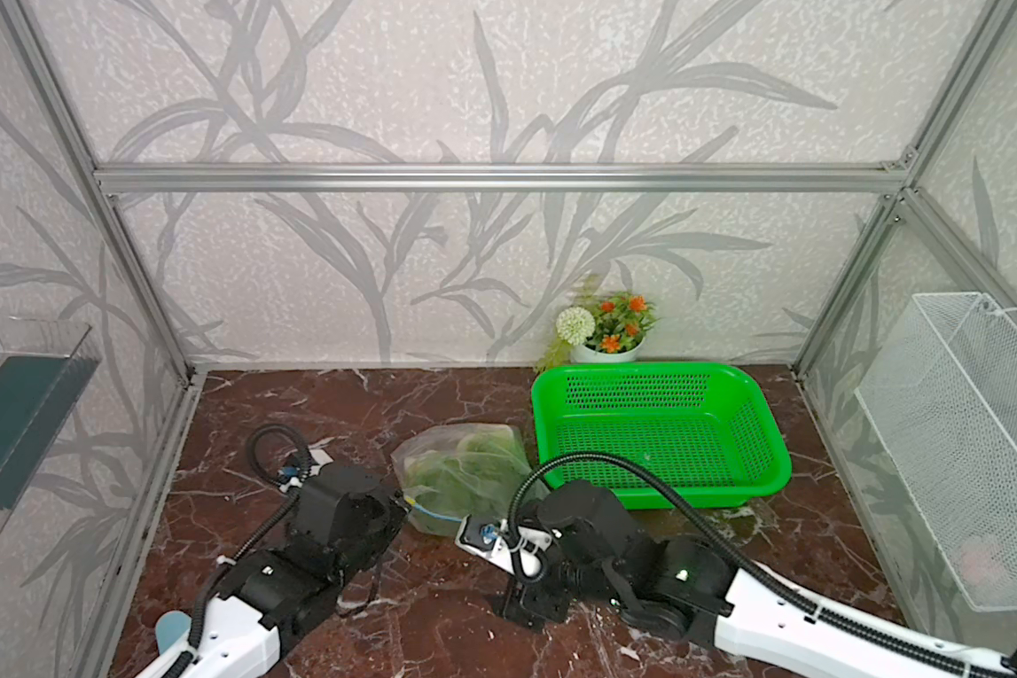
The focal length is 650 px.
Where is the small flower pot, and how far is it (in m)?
(581, 353), 1.105 m
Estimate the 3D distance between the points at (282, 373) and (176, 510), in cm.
32.7
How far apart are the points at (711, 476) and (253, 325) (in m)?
0.85
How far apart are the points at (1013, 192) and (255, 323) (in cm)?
113.5
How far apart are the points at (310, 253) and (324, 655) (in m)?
0.63
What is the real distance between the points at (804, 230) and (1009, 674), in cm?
81.8
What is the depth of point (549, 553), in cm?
65.1
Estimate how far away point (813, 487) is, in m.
1.07
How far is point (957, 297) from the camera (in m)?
0.81
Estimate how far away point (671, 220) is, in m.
1.05
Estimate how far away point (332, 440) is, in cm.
112.5
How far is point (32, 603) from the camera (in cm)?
85.6
